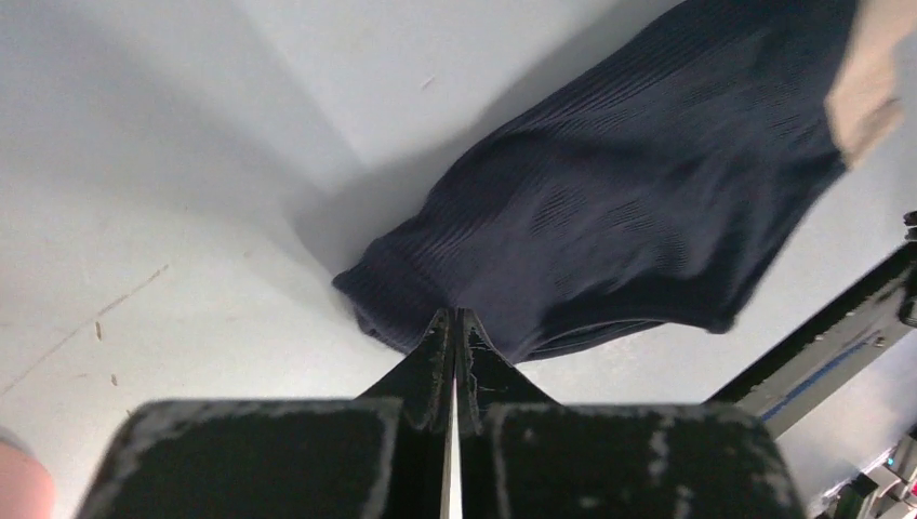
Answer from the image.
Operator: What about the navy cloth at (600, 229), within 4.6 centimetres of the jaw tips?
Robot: no
